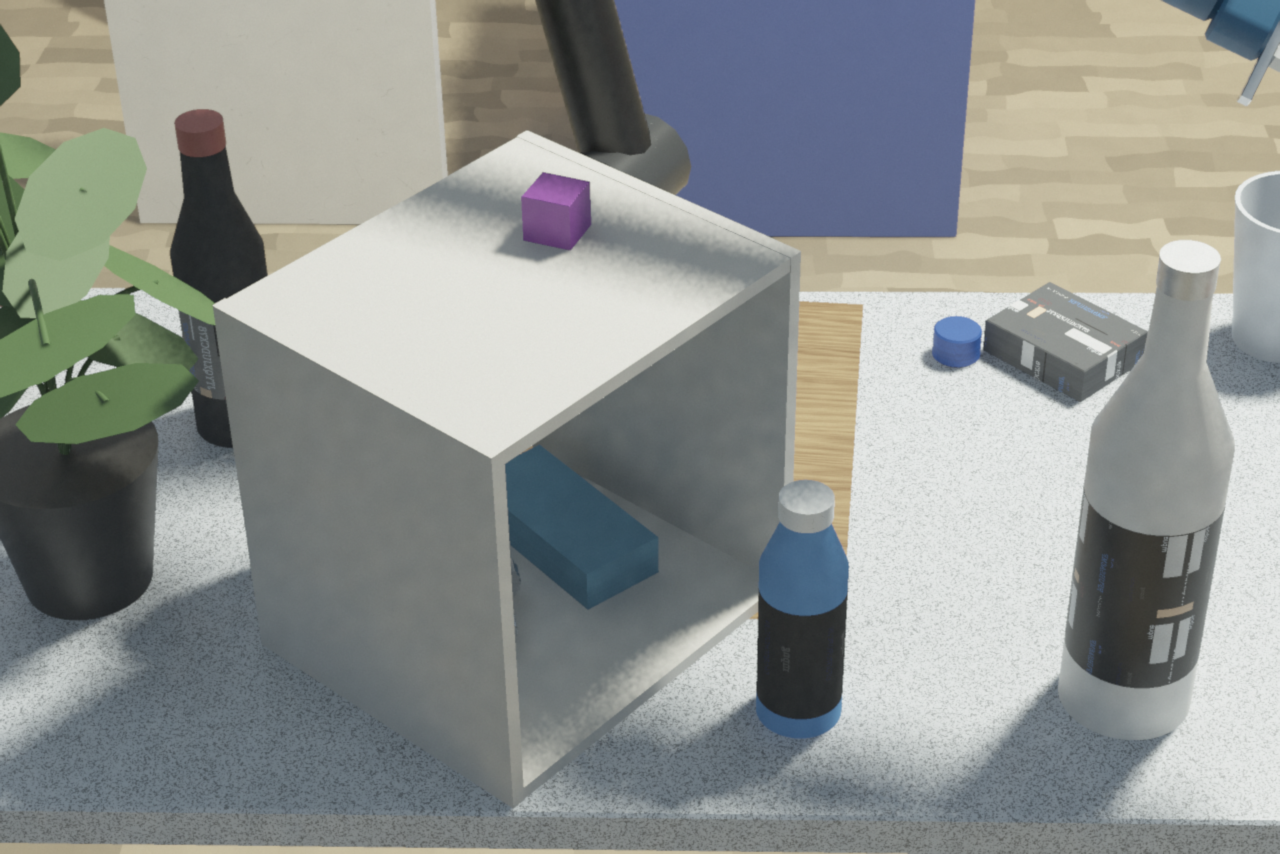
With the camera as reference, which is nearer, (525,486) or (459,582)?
(459,582)

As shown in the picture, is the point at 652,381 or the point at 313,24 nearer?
the point at 652,381

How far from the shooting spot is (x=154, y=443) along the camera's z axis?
55.41 inches

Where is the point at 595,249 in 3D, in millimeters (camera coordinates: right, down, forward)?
(-25, -98, 1307)

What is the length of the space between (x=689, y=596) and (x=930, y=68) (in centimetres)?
175.9

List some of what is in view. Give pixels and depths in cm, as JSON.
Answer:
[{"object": "bottle", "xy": [1150, 520], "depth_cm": 124.4}, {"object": "cylinder", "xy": [957, 341], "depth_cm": 161.9}]

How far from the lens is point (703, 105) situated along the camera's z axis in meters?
3.099

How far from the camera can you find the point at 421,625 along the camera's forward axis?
1276 millimetres

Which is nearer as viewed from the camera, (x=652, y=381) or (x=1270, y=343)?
(x=652, y=381)

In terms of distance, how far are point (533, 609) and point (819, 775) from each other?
0.693 feet

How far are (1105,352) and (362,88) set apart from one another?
1722 millimetres

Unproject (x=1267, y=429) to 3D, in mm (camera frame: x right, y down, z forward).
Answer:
(418, 2, 1571)

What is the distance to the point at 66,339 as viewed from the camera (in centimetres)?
114.6

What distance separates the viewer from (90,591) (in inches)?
55.69

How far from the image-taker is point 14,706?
1.372 metres

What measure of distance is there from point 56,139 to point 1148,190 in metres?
1.579

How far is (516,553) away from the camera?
1.463 metres

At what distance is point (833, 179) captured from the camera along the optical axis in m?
3.161
